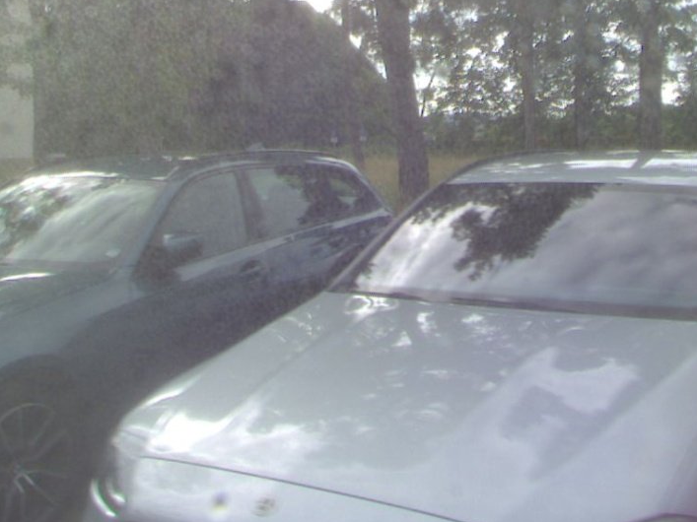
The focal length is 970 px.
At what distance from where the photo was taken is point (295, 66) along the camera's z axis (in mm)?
9849

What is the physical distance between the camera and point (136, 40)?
2442 cm

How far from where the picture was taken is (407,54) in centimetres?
1177

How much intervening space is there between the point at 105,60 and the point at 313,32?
17706mm

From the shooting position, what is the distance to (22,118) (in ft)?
215

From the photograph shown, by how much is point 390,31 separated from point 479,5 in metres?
44.8

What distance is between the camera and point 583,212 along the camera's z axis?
369 cm

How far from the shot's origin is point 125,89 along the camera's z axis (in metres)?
27.2

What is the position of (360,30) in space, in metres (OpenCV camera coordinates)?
(0.12, -2.33, 9.94)

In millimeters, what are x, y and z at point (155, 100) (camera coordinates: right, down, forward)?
(-4927, -3921, 24432)

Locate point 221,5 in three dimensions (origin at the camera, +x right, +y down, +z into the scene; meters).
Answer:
(-3.08, -5.91, 22.81)

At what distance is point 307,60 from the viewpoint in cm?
986

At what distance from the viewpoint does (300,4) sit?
957 cm

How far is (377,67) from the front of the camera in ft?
38.2
